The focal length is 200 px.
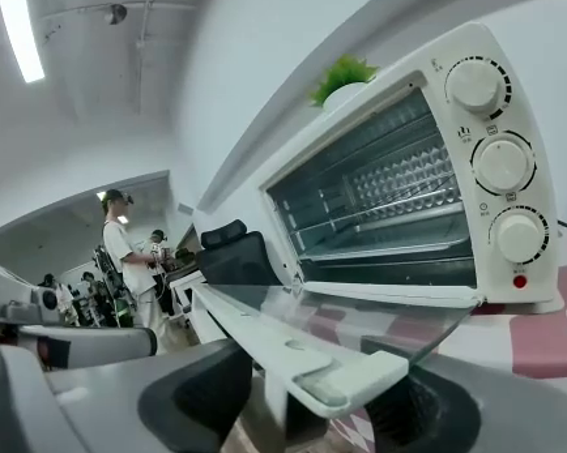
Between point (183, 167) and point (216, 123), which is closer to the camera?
point (216, 123)

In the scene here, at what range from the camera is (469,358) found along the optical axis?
10.6cm

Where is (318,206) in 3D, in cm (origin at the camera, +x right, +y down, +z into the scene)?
(8.1, -4.7, 46.1)

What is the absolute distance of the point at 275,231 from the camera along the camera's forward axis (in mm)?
412

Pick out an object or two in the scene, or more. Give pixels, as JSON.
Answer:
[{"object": "glass pane", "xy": [342, 308]}]

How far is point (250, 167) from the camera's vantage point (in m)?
1.476

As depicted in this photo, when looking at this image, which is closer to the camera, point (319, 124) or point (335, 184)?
point (319, 124)

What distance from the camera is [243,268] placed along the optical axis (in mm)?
1359

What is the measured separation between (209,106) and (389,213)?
1611mm

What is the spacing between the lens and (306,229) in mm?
431

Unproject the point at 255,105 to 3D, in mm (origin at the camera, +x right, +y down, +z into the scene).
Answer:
(-157, -647, 981)

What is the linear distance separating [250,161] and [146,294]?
1.315 meters

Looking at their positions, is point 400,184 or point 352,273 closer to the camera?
point 352,273

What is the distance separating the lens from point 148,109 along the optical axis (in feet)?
7.964

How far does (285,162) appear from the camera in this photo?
12.18 inches

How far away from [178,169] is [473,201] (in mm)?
3062

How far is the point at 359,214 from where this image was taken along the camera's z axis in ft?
1.673

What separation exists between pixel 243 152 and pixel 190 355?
1483mm
